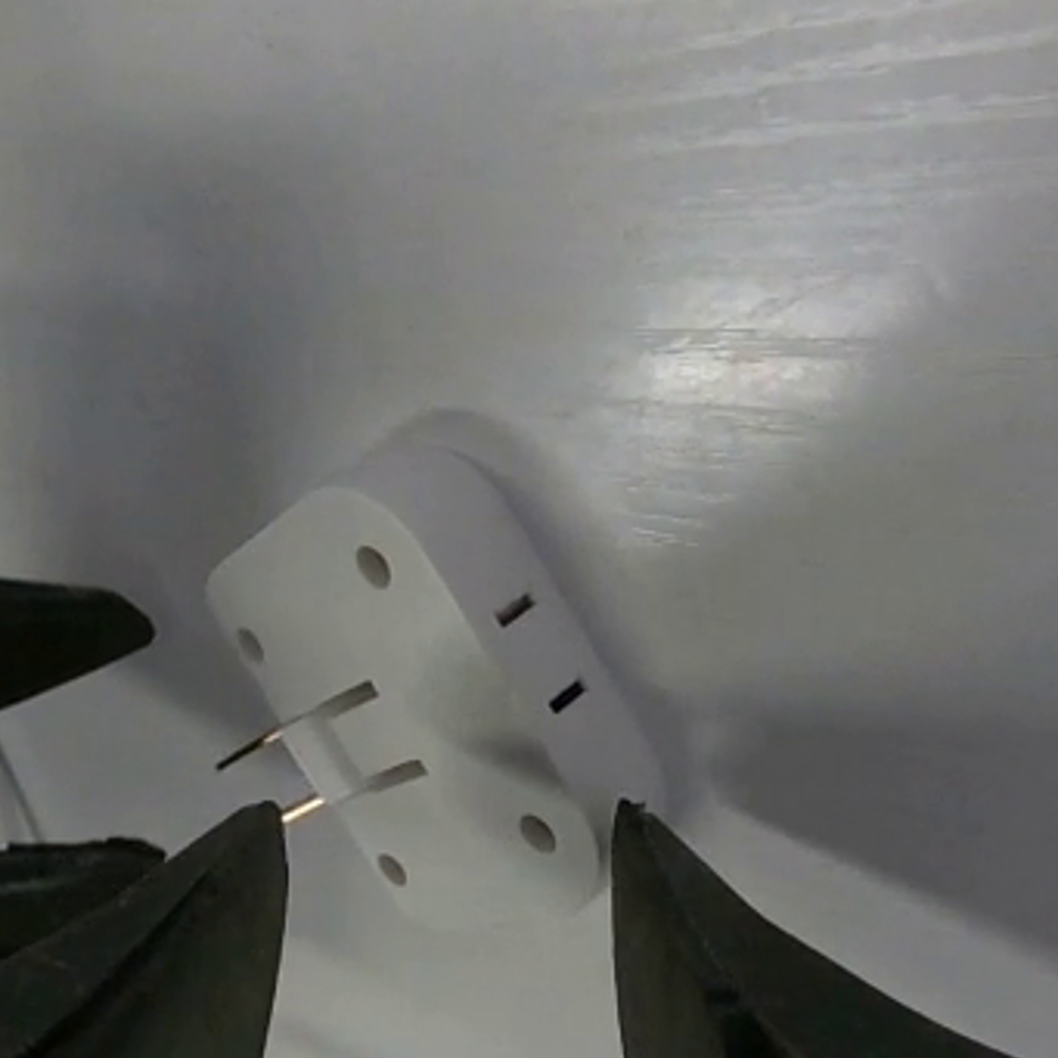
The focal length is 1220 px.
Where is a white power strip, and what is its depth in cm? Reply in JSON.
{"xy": [432, 674], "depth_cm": 15.5}
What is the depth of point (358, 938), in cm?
23.7
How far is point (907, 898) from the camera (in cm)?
14.2
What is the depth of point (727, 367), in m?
0.124
